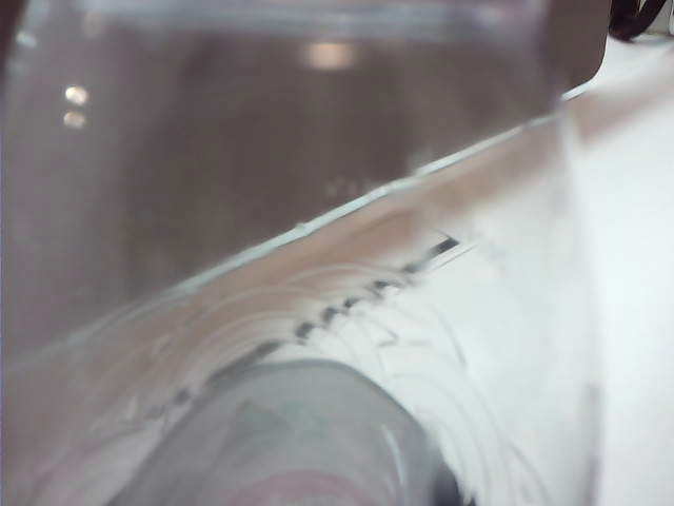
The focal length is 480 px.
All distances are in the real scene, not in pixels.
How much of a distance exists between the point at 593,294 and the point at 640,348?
6.2 centimetres

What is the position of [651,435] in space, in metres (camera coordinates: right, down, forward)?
(0.182, 0.108, 0.286)

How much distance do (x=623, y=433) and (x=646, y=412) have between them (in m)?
0.023

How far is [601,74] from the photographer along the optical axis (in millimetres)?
784

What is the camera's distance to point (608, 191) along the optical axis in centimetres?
50.6

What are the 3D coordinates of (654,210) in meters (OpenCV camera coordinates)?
(0.299, -0.043, 0.466)

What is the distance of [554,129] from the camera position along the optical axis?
622mm

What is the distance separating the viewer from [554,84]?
0.634 meters

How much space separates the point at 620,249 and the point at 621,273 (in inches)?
1.41

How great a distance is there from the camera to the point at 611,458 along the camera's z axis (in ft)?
0.919

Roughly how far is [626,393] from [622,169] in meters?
0.318

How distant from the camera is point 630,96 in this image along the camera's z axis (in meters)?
0.693

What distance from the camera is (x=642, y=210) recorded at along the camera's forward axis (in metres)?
0.469

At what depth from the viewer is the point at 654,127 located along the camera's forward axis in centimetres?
60.6

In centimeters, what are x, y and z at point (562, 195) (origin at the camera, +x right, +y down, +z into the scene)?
(23.0, -6.2, 50.8)

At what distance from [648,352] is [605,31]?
1.621ft

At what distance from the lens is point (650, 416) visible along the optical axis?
0.970ft

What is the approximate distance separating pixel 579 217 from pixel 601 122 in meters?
0.242
